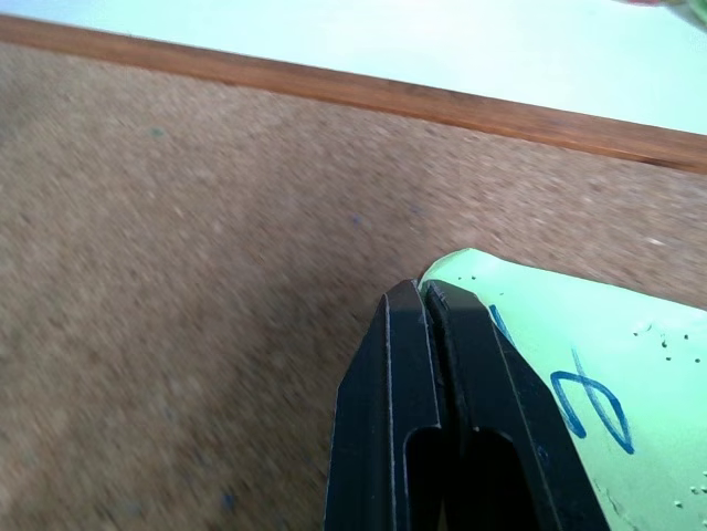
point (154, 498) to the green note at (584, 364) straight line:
9.3 centimetres
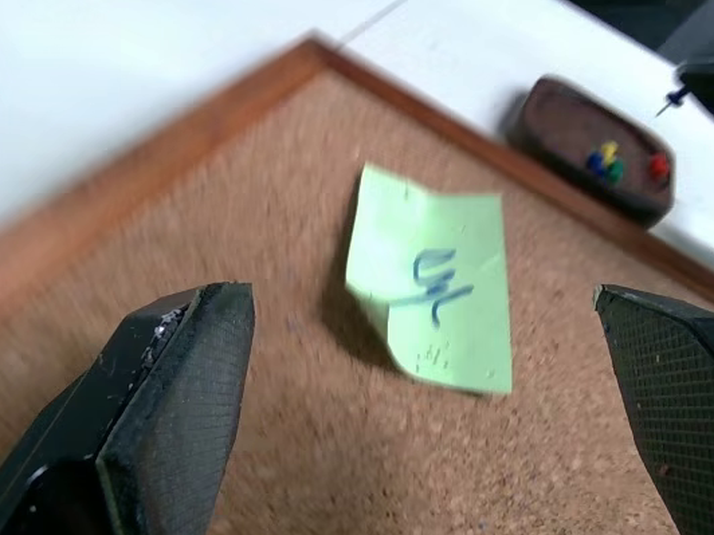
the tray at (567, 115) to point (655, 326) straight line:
22.8 centimetres
